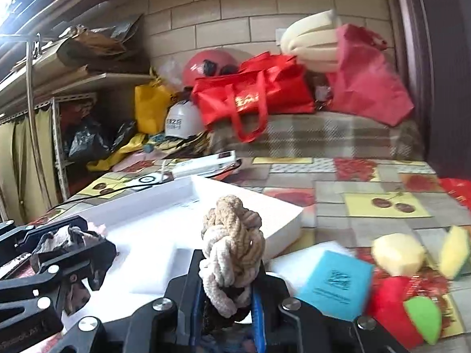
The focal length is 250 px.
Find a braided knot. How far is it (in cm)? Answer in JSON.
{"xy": [232, 237], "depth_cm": 8.8}
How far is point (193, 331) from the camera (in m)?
0.070
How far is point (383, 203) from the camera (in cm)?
38.3
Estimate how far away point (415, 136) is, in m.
0.588
